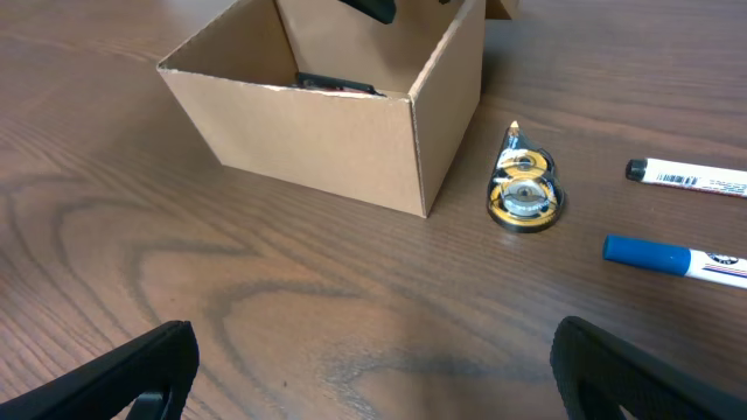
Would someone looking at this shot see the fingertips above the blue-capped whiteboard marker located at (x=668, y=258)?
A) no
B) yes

A

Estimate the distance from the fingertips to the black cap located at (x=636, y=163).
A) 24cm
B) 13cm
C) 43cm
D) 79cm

A

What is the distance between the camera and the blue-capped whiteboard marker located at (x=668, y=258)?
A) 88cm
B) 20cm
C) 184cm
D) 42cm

B

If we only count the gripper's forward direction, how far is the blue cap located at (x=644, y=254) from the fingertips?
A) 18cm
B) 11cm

B

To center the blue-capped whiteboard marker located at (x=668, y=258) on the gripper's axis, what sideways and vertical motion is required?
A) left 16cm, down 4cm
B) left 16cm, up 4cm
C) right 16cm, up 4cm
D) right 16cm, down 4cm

D

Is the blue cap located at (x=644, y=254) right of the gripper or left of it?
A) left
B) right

B

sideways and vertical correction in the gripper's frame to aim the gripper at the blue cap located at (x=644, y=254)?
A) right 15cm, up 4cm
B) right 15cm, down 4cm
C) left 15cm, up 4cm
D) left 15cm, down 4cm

B

